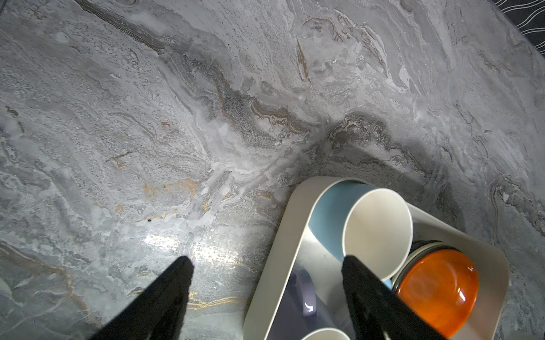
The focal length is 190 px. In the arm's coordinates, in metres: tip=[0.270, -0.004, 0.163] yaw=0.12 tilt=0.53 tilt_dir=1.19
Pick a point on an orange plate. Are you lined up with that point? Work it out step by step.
Orange plate: pixel (438, 288)
Spot straight below the gripper: (232, 200)
Offset right in the image ≈ 0.319 m
Offset up in the image ≈ -0.145 m
Image right, in the arm's axes = (cos(yaw), sin(yaw)) = (cos(0.12), sin(0.12)) = (0.993, 0.120)
Image up, in the arm's axes = (-sin(yaw), cos(yaw)) = (-0.120, 0.993)
Move = offset right × image right + offset up × image up = 0.319 × (0.993, 0.120) + (-0.145) × (-0.120, 0.993) = (0.334, -0.106) m
Goal = tip + move = (0.270, -0.004) + (0.334, -0.106) = (0.604, -0.110) m
Length of the move = √(0.334² + (-0.106)²) = 0.350 m
Lined up (within 0.02 m)? 0.350 ≥ 0.02, so no
